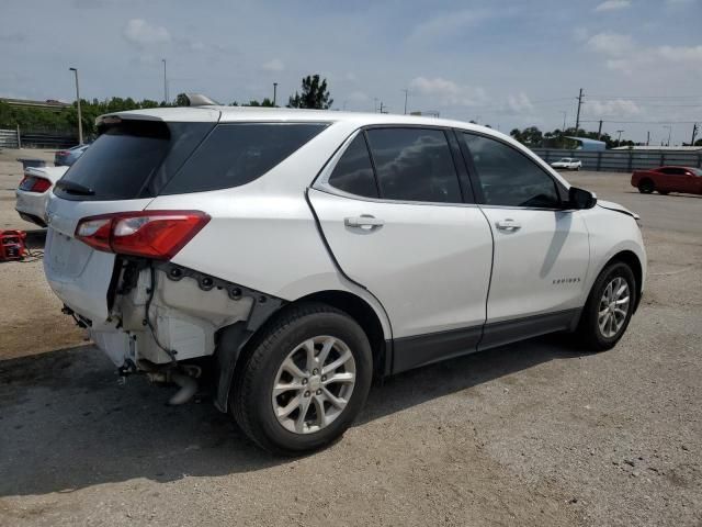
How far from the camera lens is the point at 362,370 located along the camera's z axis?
127 inches

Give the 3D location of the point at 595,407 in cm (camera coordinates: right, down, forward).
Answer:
(158, 93, 382)

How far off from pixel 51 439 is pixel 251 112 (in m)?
2.09

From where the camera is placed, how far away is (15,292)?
19.9ft

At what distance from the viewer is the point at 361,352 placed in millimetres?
3193

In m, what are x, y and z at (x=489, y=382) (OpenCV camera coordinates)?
(0.98, 0.84, 4.20)

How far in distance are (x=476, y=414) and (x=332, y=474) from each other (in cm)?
114

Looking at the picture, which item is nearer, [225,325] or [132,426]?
[225,325]

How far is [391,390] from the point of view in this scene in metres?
4.02

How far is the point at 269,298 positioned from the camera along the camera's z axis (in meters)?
2.85

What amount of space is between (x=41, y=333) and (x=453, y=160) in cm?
361

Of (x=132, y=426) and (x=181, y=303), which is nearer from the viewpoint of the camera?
(x=181, y=303)

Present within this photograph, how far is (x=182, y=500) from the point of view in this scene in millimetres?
2717

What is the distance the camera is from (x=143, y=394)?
151 inches

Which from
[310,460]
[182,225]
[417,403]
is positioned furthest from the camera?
[417,403]

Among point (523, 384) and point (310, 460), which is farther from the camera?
point (523, 384)

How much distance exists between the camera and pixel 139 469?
9.73 feet

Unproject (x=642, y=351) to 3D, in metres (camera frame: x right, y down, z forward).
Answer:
(2.43, 0.74, 4.93)

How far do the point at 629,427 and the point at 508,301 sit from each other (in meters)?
1.04

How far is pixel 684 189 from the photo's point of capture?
28.5 meters

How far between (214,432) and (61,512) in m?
0.93

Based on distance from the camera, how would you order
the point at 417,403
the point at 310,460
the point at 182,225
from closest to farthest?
the point at 182,225 → the point at 310,460 → the point at 417,403

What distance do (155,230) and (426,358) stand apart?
1790 millimetres
